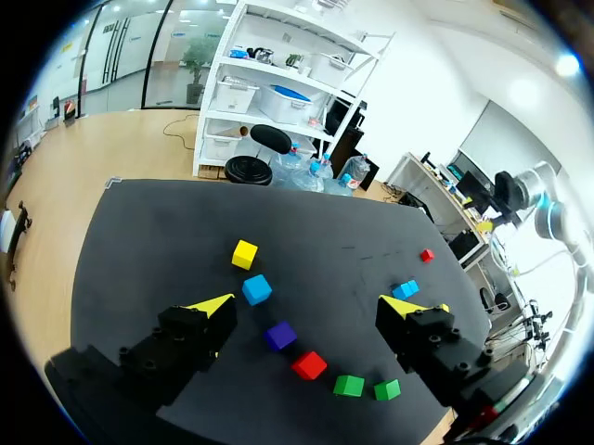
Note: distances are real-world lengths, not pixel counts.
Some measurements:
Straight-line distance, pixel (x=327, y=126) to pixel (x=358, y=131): 31cm.
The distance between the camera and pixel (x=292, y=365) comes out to 21cm.
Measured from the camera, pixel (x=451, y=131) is 212cm away.
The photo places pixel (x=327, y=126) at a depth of 174cm.
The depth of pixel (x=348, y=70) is 108cm.
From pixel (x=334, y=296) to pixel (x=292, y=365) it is 15cm.
